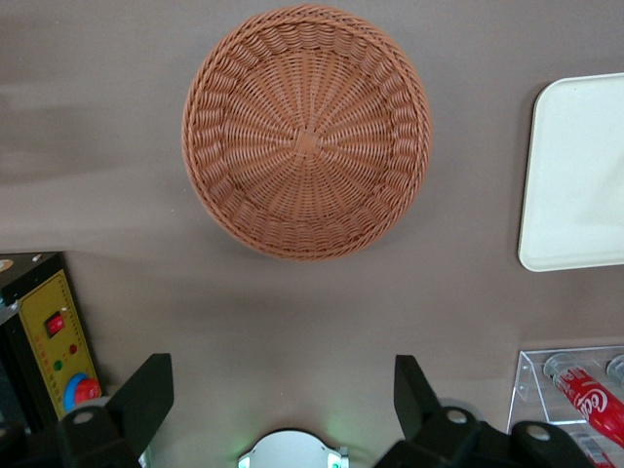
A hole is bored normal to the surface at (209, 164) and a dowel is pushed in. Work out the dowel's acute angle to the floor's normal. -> 57°
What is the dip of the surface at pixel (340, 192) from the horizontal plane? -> 3°
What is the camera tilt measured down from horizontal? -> 70°
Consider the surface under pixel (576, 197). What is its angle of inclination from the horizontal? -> 1°
